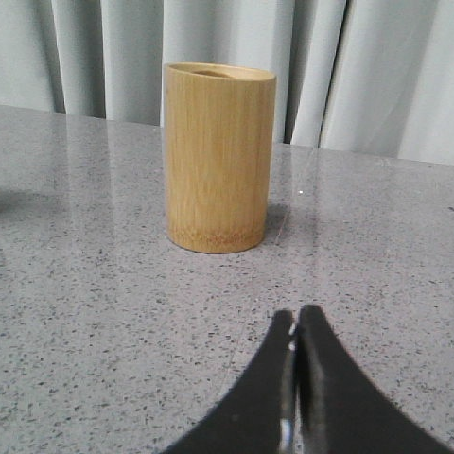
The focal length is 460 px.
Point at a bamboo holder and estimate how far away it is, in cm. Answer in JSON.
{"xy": [218, 104], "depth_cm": 30.2}
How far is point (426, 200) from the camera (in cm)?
51.5
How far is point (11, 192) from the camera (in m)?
0.416
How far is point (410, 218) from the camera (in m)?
0.459
